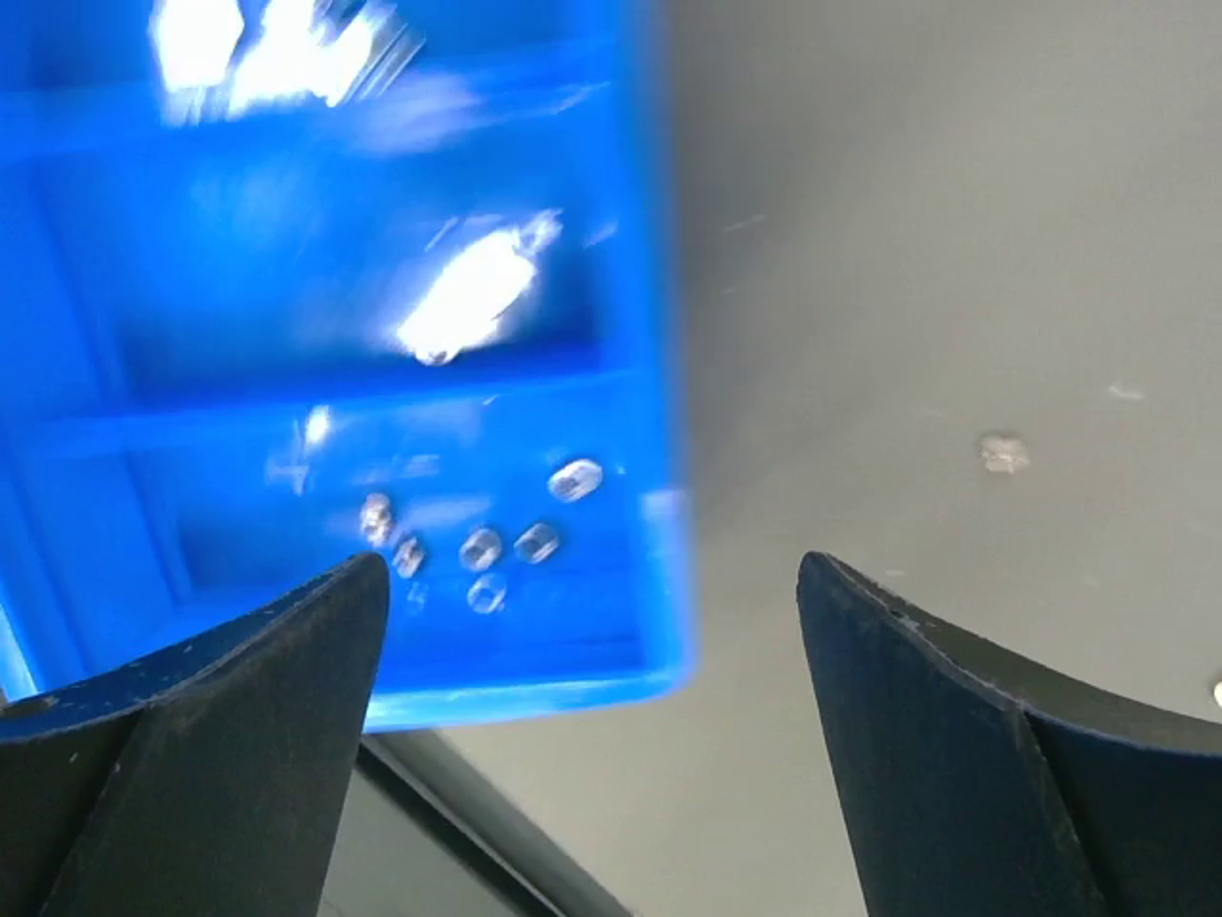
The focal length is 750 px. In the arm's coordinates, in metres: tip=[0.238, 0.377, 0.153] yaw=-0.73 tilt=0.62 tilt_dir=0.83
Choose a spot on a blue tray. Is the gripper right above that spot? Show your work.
Blue tray: pixel (256, 381)
Where the gripper would land: (595, 429)
Gap right in the image ≈ -0.122 m
Gap up in the image ≈ 0.017 m
Image right, in the arm's axes = (cos(yaw), sin(yaw)) = (cos(-0.73), sin(-0.73)) = (0.745, -0.667)
Image up, in the arm's axes = (-sin(yaw), cos(yaw)) = (0.667, 0.745)
Move = gap right × image right + gap up × image up = -0.122 × (0.745, -0.667) + 0.017 × (0.667, 0.745) = (-0.080, 0.094) m
Target = tip + move = (0.238, 0.377) + (-0.080, 0.094) = (0.158, 0.471) m
Length of the move = √((-0.080)² + 0.094²) = 0.123 m
Lined up (within 0.02 m)? 0.123 ≥ 0.02, so no
